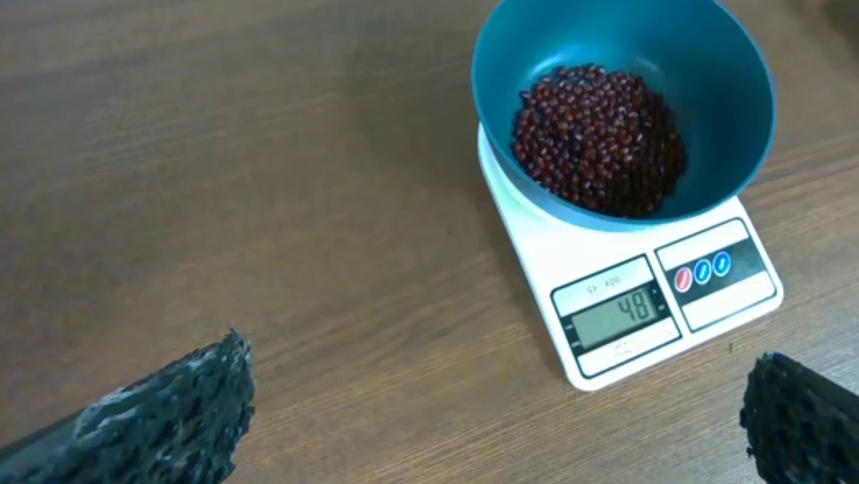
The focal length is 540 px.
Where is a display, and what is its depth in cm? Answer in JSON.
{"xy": [626, 311], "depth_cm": 32.6}
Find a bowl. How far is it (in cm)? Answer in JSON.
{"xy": [617, 15], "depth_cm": 35.2}
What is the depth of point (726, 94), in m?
0.33
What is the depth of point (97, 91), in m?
0.38
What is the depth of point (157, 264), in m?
0.33
